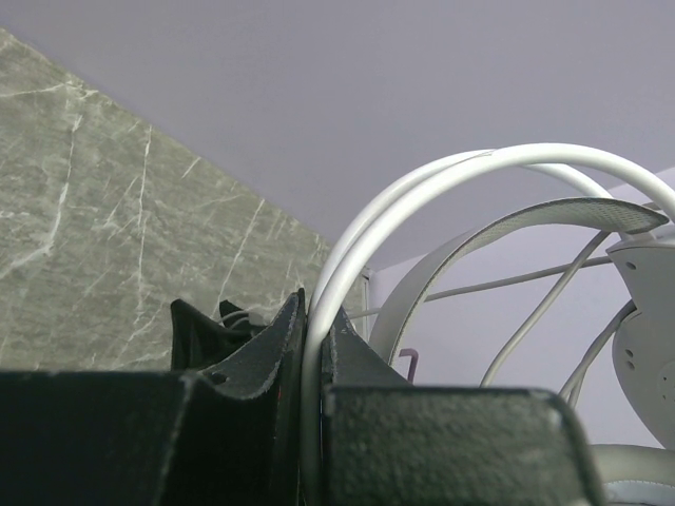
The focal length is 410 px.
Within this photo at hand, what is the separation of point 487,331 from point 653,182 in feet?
2.435

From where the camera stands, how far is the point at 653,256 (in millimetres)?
161

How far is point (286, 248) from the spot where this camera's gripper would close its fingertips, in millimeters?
683

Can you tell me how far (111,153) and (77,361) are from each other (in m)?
0.293

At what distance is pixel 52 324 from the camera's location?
0.463 meters

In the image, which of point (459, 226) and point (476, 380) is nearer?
point (476, 380)

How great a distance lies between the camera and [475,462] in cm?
3.0

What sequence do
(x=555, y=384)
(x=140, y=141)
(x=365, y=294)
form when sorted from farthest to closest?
(x=365, y=294) → (x=555, y=384) → (x=140, y=141)

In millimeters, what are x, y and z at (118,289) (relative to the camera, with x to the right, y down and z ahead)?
(-284, 44, 535)

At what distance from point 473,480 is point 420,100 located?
651mm

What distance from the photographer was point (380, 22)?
519 mm

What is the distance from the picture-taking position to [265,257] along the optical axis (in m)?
0.770

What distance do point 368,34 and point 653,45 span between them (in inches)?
14.79

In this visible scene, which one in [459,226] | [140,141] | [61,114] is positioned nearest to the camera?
[61,114]

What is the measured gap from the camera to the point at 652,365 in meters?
0.185

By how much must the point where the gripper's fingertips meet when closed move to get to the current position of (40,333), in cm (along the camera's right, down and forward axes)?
(-32.0, 6.8, 30.2)

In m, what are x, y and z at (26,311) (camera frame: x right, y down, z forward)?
(-0.339, 0.061, 0.448)

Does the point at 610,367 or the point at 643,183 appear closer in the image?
the point at 643,183

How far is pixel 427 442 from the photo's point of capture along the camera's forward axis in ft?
0.101

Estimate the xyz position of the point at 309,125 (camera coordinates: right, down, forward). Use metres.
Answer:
(-0.043, -0.209, 0.665)

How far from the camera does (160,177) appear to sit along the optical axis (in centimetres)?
64.2

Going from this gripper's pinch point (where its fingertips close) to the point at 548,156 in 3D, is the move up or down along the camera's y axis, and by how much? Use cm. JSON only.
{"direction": "up", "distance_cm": 5.0}

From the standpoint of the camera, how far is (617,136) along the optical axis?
0.674m

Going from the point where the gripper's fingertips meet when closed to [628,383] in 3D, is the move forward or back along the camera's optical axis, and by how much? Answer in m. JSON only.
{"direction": "forward", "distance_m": 0.051}

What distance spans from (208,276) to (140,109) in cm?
28.2
